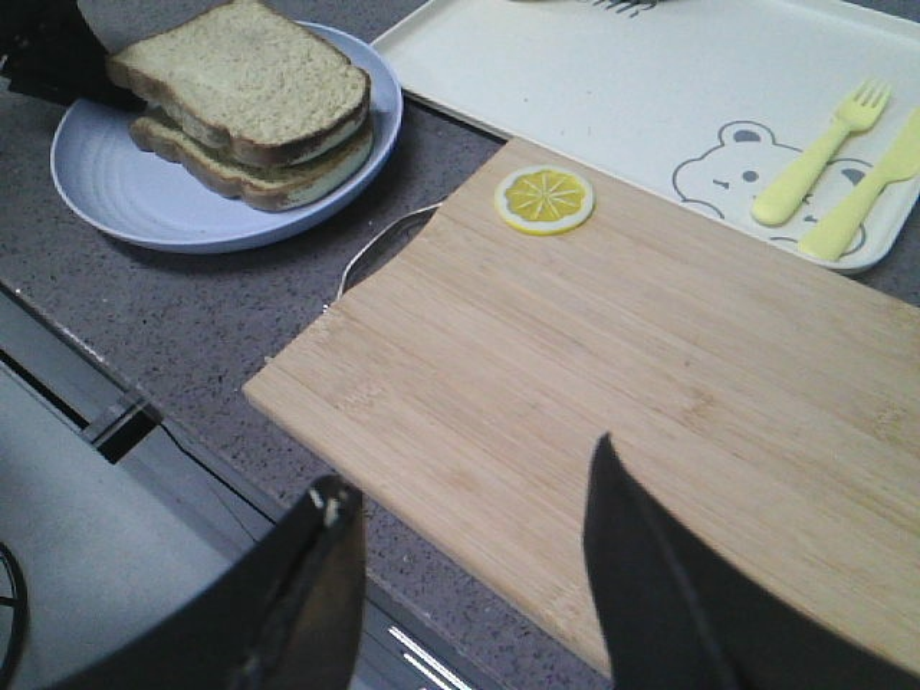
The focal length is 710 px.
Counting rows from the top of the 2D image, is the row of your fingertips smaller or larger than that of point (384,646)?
smaller
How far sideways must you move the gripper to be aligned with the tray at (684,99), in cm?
15.3 centimeters right
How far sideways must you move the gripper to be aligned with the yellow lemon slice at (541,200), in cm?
4.5 centimeters right
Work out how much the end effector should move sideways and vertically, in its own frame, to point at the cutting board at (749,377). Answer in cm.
13.6 centimeters right; 7.1 centimeters down
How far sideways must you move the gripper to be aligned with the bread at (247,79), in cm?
13.4 centimeters left
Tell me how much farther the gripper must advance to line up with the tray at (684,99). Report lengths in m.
0.421 meters
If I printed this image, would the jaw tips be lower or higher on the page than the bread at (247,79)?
lower
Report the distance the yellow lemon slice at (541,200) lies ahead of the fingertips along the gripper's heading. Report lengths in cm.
31.9 centimeters
